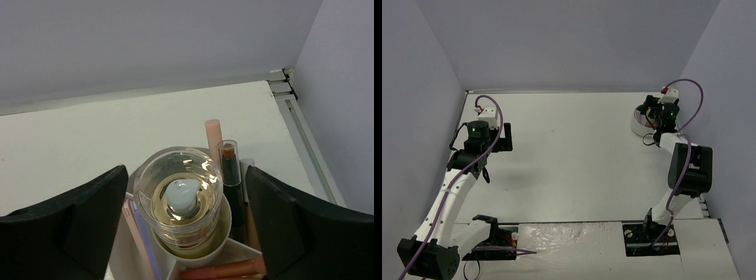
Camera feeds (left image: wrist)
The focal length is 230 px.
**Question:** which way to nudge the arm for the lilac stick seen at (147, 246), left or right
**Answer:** Left.

